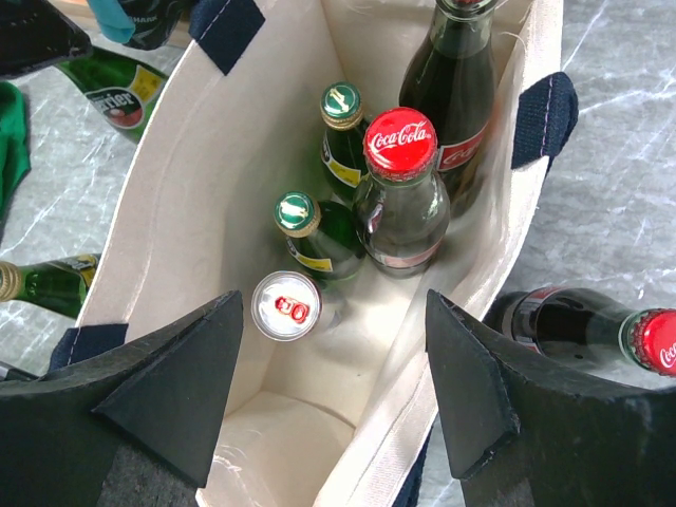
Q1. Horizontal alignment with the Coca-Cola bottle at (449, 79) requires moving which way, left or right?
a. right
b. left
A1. a

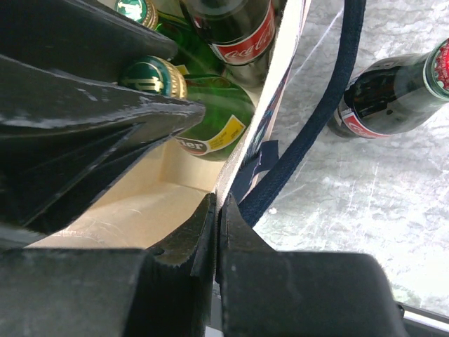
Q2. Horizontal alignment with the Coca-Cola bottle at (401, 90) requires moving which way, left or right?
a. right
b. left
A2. a

